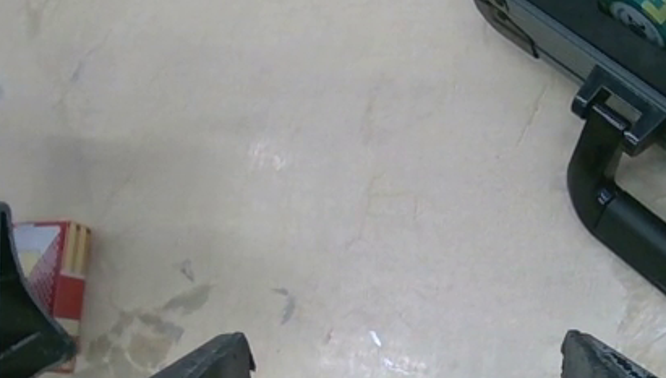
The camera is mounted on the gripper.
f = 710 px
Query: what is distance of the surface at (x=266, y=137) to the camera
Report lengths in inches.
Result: It's about 16.4 inches away.
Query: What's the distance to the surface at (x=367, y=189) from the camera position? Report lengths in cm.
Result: The surface at (x=367, y=189) sits about 37.8 centimetres away.
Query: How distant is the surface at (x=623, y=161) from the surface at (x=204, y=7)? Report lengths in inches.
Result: My estimate is 10.9 inches.
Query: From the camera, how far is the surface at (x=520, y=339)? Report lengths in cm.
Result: Its depth is about 31.9 centimetres.
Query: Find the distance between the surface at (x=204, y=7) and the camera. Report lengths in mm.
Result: Looks like 465 millimetres.
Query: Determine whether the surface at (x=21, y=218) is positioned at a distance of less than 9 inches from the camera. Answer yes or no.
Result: No.
